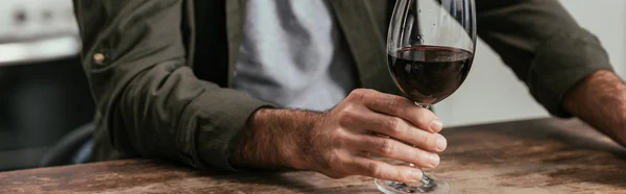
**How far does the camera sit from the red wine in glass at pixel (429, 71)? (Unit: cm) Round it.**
The camera is 123cm from the red wine in glass at pixel (429, 71).

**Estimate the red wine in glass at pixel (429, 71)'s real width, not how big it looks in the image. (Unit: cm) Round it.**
Just about 8cm.

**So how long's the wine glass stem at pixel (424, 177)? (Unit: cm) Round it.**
9cm, roughly.

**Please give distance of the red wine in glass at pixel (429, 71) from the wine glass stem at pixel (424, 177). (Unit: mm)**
Approximately 174mm.

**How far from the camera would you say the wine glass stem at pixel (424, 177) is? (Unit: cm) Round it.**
Depth: 136cm.

